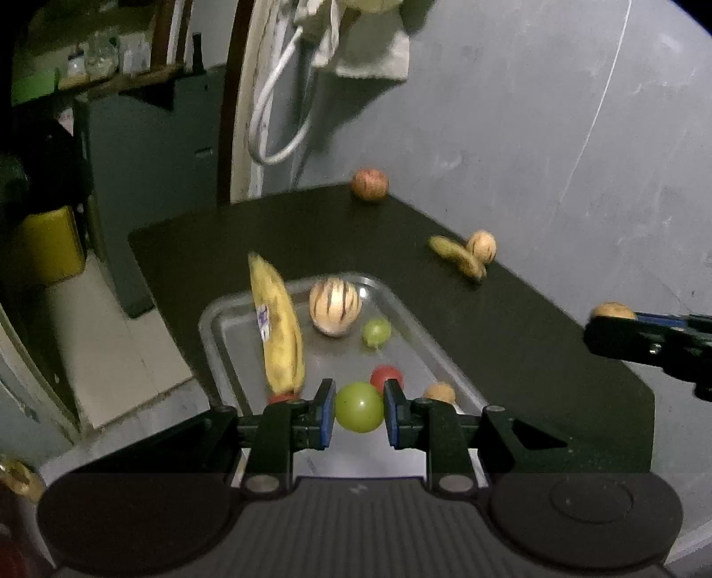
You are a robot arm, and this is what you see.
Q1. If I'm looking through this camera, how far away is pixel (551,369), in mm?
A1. 365 millimeters or so.

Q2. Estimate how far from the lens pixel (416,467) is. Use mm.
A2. 241 millimeters or so.

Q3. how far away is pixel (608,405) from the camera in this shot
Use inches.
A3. Pixel (608,405) sits about 13.3 inches away.

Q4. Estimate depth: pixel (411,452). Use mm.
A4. The camera is 251 millimeters from pixel (411,452).

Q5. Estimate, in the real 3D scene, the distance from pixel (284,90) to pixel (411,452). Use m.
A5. The distance is about 0.768 meters.

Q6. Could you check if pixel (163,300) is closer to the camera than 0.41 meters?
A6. yes

